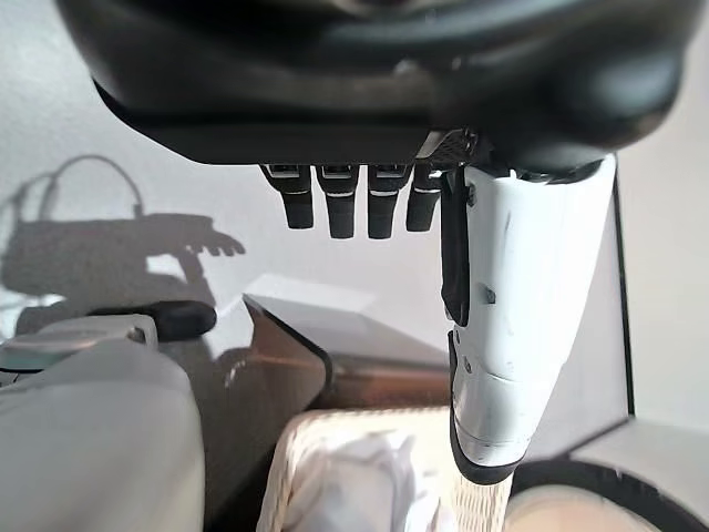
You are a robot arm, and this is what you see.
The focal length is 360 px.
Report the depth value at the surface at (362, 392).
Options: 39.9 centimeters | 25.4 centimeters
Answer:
39.9 centimeters
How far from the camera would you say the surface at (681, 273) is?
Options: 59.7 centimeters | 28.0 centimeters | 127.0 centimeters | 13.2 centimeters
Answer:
127.0 centimeters
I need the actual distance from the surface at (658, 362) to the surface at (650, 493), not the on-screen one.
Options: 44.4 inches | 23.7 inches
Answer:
44.4 inches
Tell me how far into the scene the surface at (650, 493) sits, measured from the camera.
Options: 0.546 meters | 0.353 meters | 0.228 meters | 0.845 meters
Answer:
0.546 meters
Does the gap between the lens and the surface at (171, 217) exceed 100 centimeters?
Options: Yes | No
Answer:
No
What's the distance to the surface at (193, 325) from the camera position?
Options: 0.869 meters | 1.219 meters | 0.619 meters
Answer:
0.619 meters
